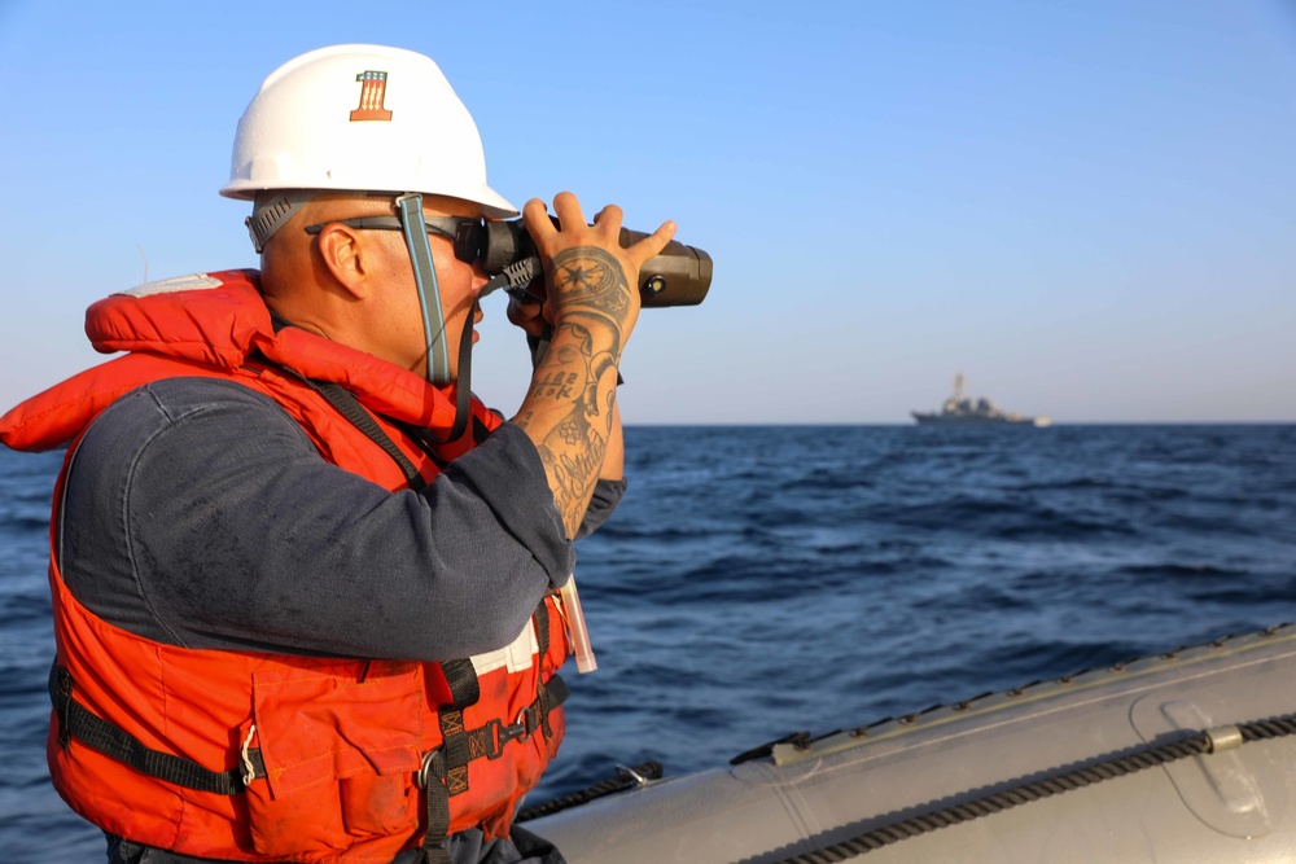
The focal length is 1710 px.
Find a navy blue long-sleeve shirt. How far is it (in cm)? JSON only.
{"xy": [302, 534], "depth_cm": 135.3}
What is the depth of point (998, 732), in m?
2.24
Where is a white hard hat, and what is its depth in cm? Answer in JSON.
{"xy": [360, 131], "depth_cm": 162.9}
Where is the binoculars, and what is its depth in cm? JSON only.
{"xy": [655, 273], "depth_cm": 169.5}
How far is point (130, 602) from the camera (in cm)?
140.8
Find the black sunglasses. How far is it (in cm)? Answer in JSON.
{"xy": [434, 224], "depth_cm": 164.1}
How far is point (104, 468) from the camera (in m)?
1.38
